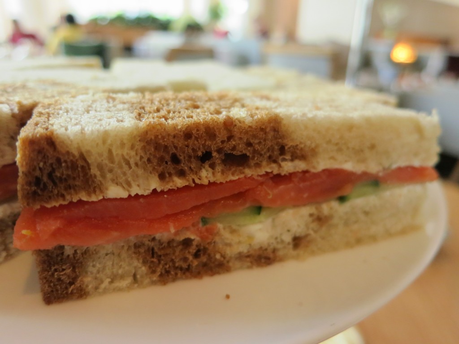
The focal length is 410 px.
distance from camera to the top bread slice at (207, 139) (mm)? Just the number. 84
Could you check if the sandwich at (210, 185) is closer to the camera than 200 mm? yes
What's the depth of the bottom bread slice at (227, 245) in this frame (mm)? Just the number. 94
